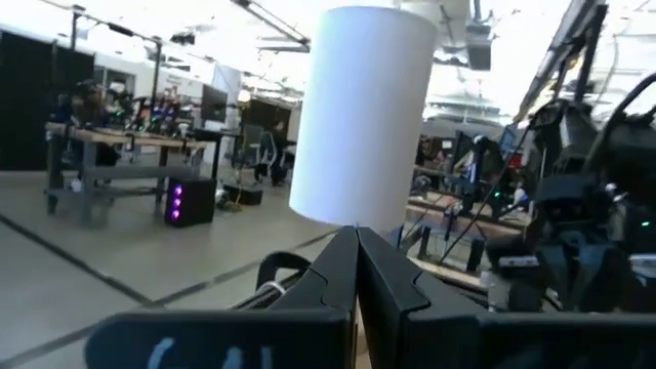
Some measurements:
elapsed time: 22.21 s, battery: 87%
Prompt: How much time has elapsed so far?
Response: 22.21 s

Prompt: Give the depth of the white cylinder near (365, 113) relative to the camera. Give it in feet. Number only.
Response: 1.2

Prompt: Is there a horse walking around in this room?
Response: No, there isn't.

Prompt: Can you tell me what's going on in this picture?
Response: A dark gripper is at a white cylinder in a busy workshop-like room with workbenches, electronic equipment and a glowing purple-lit box on the floor.

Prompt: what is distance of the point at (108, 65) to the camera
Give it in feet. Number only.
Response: 13.9

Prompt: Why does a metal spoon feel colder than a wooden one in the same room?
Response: Metal conducts heat away from your hand faster than wood does.

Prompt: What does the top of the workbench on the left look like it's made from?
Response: It looks like it's made of wood.

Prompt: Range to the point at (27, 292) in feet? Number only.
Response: 6.5

